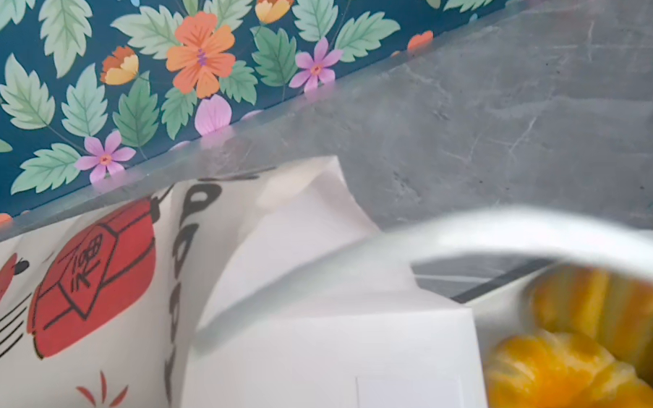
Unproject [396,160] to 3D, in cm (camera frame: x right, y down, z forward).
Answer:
(5.4, -3.6, 47.2)

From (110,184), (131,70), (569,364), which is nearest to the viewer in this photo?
(569,364)

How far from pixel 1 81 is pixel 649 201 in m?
0.52

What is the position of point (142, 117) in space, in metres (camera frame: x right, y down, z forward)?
(-0.185, -0.082, 0.459)

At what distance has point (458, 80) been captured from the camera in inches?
21.34

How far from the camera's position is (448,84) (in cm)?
53.8

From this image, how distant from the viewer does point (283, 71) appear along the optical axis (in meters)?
0.53

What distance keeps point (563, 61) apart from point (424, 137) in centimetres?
16.2

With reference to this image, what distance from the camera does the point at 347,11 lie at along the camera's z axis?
525 millimetres

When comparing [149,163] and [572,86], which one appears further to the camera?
[572,86]

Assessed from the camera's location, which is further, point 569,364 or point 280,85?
point 280,85

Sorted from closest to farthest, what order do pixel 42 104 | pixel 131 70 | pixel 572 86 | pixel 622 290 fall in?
pixel 622 290
pixel 42 104
pixel 131 70
pixel 572 86

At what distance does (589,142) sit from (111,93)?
41.2 centimetres

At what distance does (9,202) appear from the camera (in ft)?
1.40

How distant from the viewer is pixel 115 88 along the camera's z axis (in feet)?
1.39

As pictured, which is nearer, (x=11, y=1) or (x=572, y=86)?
(x=11, y=1)

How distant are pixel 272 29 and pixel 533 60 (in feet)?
0.84

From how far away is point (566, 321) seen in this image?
0.35 metres

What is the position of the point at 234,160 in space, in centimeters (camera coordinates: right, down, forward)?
(-9.2, -4.0, 47.2)

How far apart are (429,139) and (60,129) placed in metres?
0.34

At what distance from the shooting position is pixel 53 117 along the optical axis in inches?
15.90

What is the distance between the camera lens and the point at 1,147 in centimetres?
39.0

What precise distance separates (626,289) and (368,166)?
197mm
